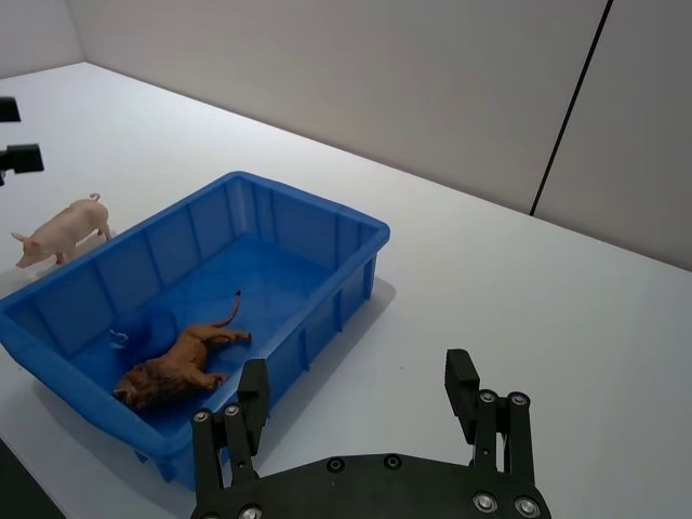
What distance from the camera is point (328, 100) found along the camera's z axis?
2.019ft

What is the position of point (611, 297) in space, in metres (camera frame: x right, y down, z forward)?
(0.260, 0.037, 0.412)

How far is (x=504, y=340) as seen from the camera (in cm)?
36.6

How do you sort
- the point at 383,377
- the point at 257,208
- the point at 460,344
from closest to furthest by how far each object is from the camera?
the point at 383,377, the point at 460,344, the point at 257,208

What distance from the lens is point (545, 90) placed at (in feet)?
1.470

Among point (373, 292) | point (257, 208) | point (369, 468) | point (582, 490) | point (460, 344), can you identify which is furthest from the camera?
point (257, 208)

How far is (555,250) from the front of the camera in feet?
1.528

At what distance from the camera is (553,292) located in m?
0.416

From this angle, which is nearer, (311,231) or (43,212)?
(311,231)

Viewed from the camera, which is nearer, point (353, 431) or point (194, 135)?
point (353, 431)

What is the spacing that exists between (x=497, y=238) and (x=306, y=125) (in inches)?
13.73

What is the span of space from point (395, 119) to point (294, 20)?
7.72 inches

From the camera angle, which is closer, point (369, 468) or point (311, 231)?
point (369, 468)

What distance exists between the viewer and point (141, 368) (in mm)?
290

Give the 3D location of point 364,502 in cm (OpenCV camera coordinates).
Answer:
(0.5, 5.8, 10.2)

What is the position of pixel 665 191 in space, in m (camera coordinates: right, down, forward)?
(0.328, -0.070, 0.431)

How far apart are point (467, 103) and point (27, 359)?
485 millimetres

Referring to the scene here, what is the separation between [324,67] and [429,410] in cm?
48.0

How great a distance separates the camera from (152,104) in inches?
29.31

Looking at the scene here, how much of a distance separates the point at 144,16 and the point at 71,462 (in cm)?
75.6

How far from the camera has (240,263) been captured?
16.69 inches

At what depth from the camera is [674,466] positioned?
28.5 cm

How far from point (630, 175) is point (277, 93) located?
49.3cm
